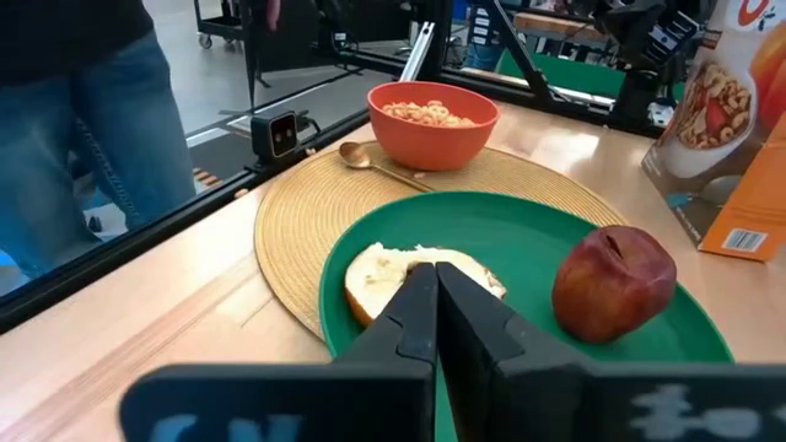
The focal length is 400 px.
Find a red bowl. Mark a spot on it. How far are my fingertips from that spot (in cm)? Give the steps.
Where the fingertips would meet: at (429, 286), depth ≈ 10.9 cm
Red bowl: at (430, 147), depth ≈ 40.9 cm
Forward = object depth - fingertip depth = 40.9 - 10.9 = 30.0 cm
Right of the fingertips ≈ 3.0 cm
Down from the fingertips ≈ -9.1 cm
Total distance = √(forward² + right² + down²) = √(30.0² + 3.0² + (-9.1)²) = 31.5 cm
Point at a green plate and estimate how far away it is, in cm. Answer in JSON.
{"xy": [513, 233], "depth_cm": 35.6}
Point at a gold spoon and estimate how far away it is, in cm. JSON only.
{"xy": [353, 152], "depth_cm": 46.2}
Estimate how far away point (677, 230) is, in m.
0.419
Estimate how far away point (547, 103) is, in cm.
71.7
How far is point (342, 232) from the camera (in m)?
0.360
